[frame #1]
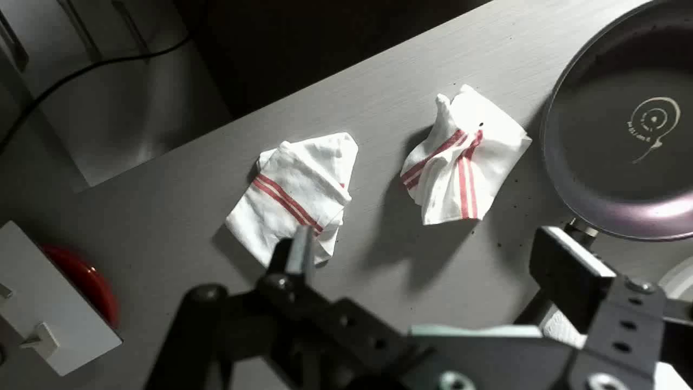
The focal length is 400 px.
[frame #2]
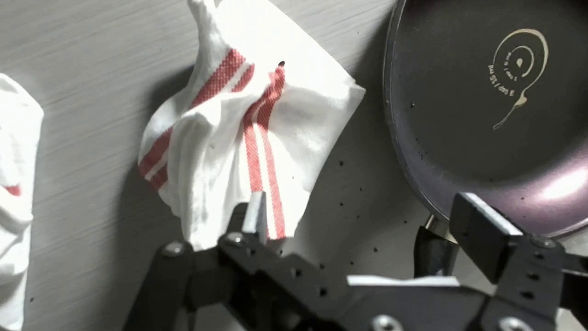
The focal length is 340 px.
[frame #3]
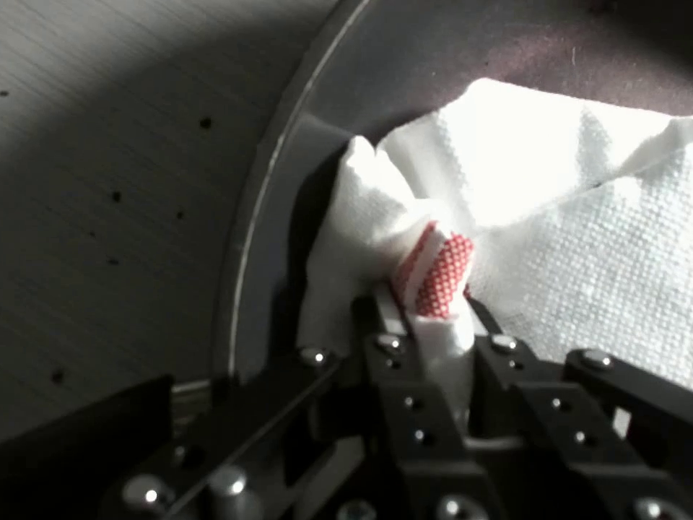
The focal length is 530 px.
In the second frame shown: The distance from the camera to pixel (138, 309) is eight centimetres.
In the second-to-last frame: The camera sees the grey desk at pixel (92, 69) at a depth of twenty-five centimetres.
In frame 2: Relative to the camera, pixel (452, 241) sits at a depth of twenty-nine centimetres.
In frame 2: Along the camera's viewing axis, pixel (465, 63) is thirty centimetres out.
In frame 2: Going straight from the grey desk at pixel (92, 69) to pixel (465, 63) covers thirty-one centimetres.
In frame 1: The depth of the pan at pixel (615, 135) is fifty-five centimetres.
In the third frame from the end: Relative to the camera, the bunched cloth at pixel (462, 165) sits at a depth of fifty-five centimetres.
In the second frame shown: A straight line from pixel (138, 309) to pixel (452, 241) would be twenty-seven centimetres long.
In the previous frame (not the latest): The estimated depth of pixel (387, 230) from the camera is thirty-four centimetres.
